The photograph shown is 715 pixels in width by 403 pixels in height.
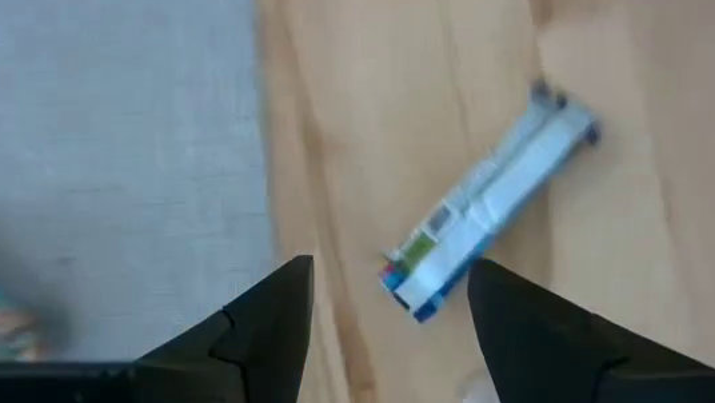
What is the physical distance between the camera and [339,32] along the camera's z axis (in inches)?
10.26

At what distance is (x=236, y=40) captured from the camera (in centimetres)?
27.2

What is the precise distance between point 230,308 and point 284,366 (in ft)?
0.045

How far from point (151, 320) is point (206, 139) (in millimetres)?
125

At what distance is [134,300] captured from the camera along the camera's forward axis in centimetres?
28.5

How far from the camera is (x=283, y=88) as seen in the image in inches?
10.50

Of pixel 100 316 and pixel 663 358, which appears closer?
pixel 663 358

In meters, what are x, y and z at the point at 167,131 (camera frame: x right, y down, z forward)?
(-0.123, -0.045, 0.280)

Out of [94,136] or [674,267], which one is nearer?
[674,267]

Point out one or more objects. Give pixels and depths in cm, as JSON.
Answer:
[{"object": "white-and-blue bar", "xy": [490, 202], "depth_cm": 23.1}]

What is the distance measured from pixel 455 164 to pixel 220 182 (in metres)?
0.145

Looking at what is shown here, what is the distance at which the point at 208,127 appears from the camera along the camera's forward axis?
27.5cm

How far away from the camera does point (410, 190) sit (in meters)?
0.253

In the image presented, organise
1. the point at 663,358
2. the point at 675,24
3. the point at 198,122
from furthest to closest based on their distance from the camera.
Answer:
the point at 198,122, the point at 675,24, the point at 663,358

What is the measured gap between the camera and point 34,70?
298 millimetres

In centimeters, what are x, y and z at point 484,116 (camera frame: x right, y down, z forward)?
(7.2, -4.8, 24.6)

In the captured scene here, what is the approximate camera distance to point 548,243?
24.0 centimetres

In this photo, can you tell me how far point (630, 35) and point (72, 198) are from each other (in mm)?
358
